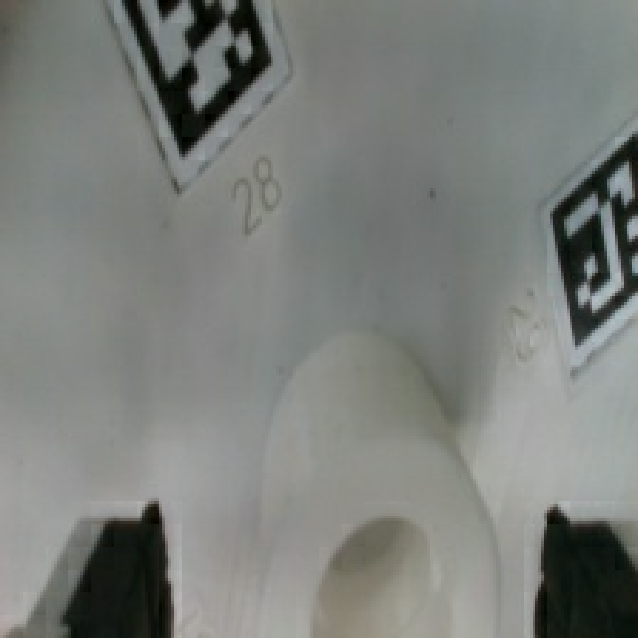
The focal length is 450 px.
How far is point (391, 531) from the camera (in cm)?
10.2
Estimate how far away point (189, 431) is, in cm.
9.6
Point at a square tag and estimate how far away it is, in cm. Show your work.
Location: (203, 69)
Endpoints: (144, 95), (283, 43)
Span in pixels = sqrt((283 - 144)**2 + (95 - 43)**2) = 148 px
Real span ~ 2.6 cm
Depth = focal length * real span / span in pixels = 450 * 2.6 / 148 = 7.9 cm
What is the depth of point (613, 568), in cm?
7.0
